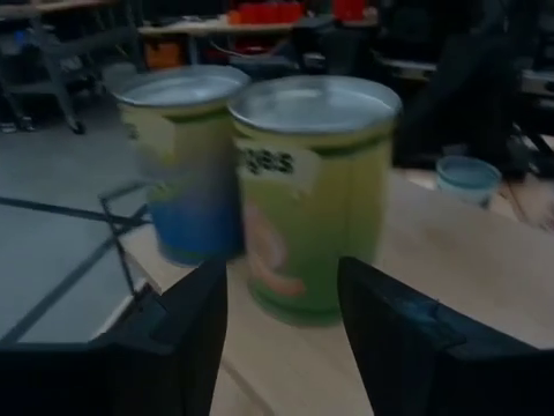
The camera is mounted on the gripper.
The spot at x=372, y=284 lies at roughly 9 cm from the camera.
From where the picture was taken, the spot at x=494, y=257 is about 22 cm away.
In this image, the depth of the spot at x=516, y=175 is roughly 57 cm.
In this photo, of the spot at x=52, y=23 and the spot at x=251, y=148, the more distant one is the spot at x=52, y=23.
